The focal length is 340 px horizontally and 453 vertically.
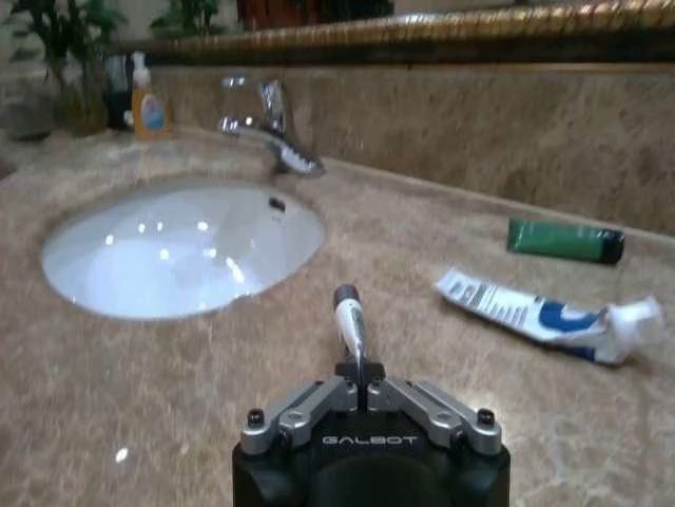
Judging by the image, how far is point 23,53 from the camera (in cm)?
94.1

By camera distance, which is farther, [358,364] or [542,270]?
[542,270]

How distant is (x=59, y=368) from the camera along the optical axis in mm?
272

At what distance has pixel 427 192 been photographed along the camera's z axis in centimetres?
50.6

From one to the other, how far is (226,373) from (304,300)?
89 millimetres

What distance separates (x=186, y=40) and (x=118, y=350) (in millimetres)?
663

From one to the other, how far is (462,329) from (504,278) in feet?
0.270

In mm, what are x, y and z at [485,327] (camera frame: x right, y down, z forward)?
(118, 40, 276)

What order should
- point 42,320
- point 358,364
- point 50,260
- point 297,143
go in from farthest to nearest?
point 297,143 > point 50,260 > point 42,320 > point 358,364

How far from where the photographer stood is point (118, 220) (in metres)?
0.549

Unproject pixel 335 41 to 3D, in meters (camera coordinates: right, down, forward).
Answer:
(-0.006, -0.271, 0.562)

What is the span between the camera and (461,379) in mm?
239

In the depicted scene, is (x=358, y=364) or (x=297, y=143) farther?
(x=297, y=143)

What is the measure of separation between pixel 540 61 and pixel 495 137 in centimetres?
8.1

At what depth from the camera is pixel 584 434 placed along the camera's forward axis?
20.2 cm

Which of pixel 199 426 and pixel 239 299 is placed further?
pixel 239 299

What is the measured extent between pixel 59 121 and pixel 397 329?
3.804 feet

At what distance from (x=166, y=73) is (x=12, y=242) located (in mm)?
522

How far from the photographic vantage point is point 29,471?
0.680ft

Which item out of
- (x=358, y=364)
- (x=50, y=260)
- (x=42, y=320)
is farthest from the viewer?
(x=50, y=260)

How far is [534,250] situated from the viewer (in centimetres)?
35.5

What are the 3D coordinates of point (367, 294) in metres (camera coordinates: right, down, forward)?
(0.026, 0.023, 0.322)

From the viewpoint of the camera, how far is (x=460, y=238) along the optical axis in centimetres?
39.4
